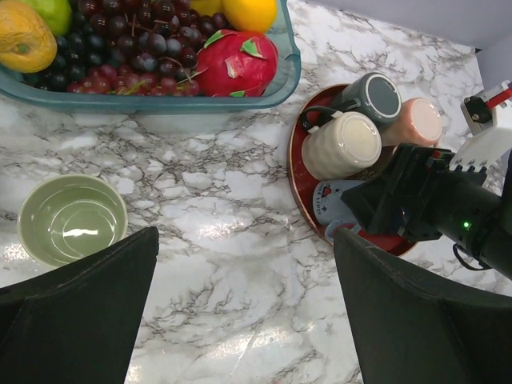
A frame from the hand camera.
range to the red tray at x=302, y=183 from gripper tips - 0.343 metres
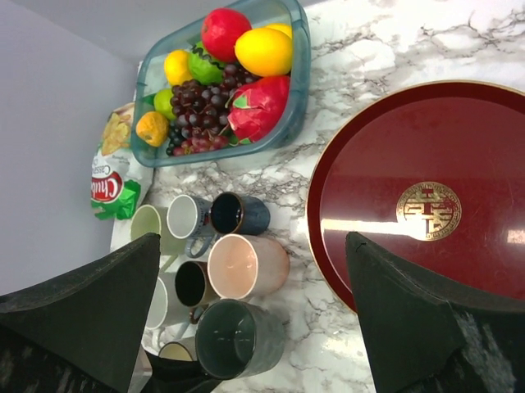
range to the red plate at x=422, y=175 from gripper tips - 0.314 metres
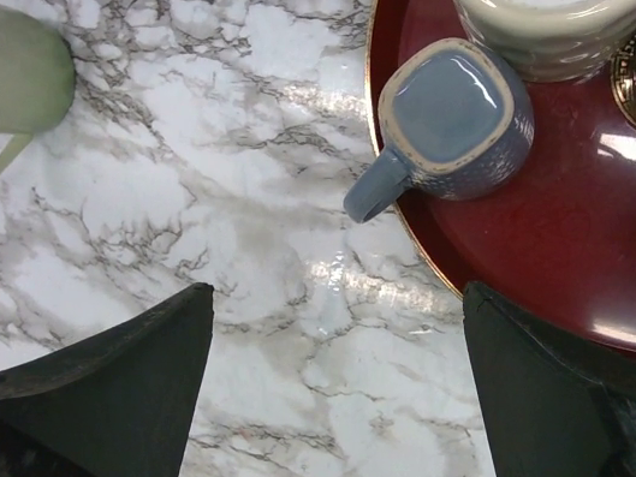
range to the red tray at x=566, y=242 from gripper tips - 0.148 metres
